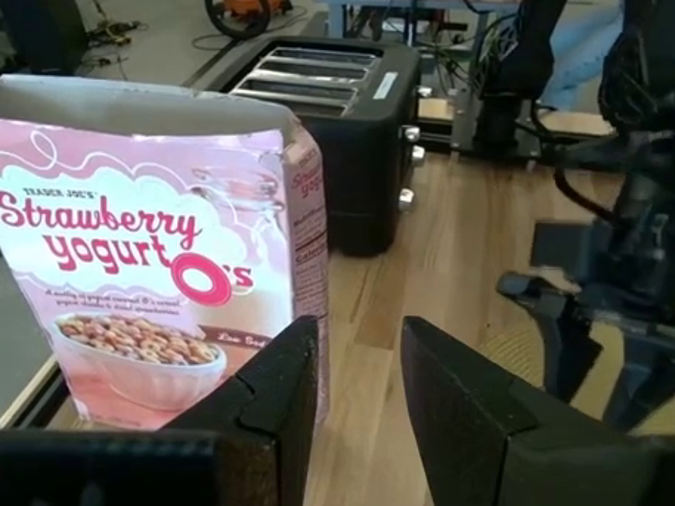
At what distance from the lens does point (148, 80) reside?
10.399 feet

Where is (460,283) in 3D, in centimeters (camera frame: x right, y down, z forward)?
(13.4, 3.4, 53.0)

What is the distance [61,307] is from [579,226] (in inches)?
13.42

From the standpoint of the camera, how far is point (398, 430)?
0.403m

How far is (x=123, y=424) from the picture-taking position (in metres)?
0.394

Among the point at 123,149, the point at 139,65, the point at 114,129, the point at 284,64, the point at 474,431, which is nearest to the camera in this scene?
the point at 474,431

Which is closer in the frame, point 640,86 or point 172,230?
point 172,230

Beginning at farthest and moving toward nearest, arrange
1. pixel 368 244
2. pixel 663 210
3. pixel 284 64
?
pixel 284 64
pixel 368 244
pixel 663 210

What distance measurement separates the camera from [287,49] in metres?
0.635

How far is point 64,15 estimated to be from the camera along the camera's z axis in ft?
10.653

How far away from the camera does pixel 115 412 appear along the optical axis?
387mm

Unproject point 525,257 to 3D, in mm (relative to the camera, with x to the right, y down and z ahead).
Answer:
(218, 5, 563)

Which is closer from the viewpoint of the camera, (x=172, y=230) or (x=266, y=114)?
(x=266, y=114)

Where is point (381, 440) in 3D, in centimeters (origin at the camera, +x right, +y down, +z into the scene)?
(3.7, 15.5, 39.6)

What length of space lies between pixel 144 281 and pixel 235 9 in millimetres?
3898

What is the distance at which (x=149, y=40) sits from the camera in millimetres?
3706

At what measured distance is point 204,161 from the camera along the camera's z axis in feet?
0.710

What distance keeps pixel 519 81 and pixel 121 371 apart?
578mm

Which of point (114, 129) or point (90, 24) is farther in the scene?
point (90, 24)

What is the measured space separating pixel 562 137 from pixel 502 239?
0.814 ft

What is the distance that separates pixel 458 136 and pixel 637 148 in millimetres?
427

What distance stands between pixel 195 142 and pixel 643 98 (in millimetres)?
281

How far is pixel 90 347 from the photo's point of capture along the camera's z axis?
0.345 meters
